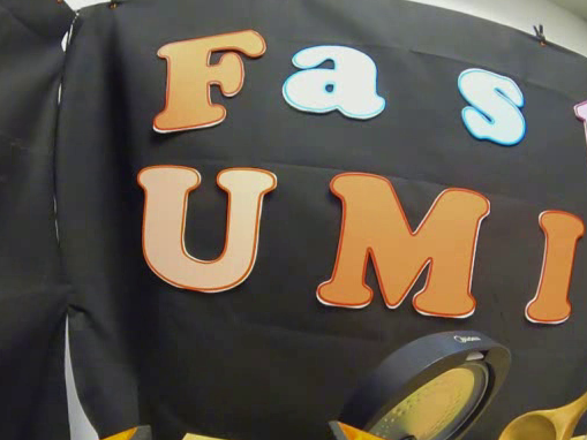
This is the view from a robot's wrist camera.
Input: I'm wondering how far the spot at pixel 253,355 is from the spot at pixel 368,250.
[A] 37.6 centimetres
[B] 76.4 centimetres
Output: [A]
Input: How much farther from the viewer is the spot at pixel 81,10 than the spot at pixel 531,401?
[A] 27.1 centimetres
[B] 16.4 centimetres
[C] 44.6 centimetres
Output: [B]
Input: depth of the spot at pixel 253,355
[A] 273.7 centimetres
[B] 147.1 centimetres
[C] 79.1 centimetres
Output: [C]
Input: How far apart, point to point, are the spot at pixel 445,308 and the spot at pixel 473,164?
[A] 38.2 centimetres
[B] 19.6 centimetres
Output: [A]
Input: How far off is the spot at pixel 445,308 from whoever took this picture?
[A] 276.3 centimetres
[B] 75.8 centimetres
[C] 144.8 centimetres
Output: [B]
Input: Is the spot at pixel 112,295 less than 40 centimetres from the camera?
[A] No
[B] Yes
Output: [A]
